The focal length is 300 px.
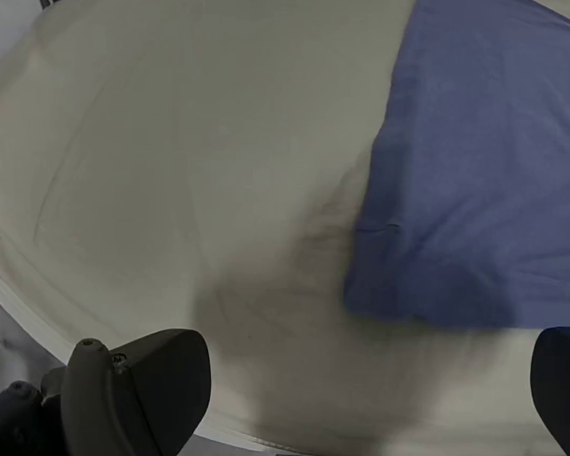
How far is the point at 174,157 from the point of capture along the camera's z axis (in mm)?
206

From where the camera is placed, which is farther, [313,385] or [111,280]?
[111,280]

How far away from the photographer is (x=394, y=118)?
7.71 inches

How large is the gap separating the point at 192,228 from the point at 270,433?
0.388 ft

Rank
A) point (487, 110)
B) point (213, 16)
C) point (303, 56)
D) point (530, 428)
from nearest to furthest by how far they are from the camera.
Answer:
point (530, 428) < point (487, 110) < point (303, 56) < point (213, 16)

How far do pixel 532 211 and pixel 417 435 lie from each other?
0.516ft

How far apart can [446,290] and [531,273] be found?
2.37 inches

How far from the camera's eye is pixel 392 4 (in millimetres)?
273

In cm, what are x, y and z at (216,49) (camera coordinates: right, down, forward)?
(-7.5, -16.6, 25.9)

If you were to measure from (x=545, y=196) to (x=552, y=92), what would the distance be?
139 millimetres

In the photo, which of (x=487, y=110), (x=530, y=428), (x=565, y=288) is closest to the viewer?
(x=530, y=428)

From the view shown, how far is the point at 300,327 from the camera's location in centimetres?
15.1

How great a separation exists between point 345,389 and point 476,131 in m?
0.195

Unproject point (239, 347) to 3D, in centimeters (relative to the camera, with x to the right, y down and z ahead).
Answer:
(-2.6, 6.1, 15.0)

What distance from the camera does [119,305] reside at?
166 mm

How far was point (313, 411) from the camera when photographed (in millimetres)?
131

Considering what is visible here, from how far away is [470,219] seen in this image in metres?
0.158

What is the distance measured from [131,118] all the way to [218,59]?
0.310 ft

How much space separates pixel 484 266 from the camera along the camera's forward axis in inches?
5.78

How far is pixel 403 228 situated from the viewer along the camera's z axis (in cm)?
16.3

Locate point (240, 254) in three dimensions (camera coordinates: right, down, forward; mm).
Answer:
(-25, 15, 170)

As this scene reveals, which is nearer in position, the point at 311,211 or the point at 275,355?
the point at 275,355
